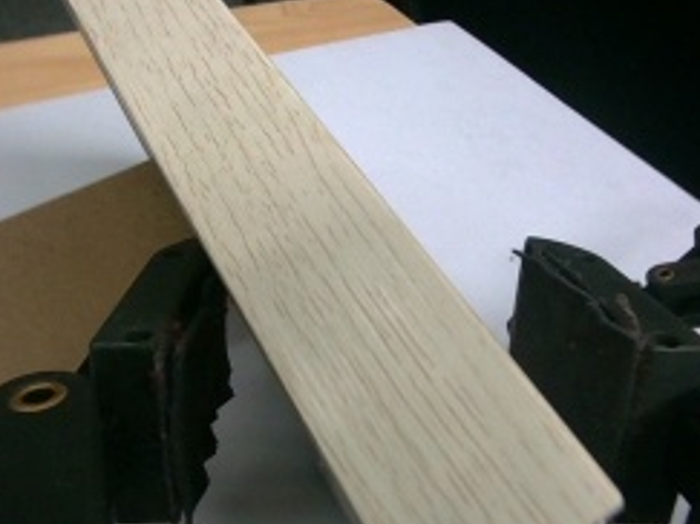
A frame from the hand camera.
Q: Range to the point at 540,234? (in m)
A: 0.384 metres
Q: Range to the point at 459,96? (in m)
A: 0.471 metres
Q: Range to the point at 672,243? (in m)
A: 0.413 metres
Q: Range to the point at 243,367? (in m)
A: 0.266 metres
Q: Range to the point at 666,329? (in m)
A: 0.078 metres
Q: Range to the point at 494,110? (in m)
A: 0.469 metres
